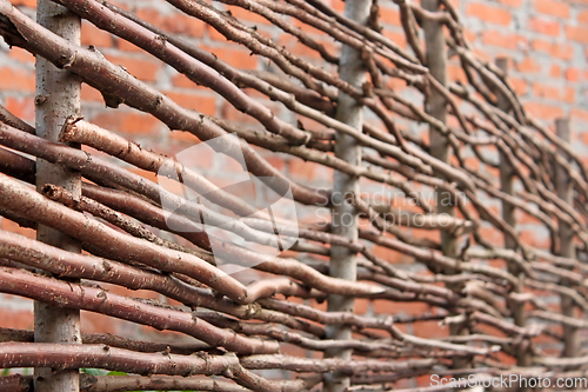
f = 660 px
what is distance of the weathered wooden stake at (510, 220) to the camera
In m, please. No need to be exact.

about 2.2 m

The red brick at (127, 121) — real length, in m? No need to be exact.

about 0.2 m

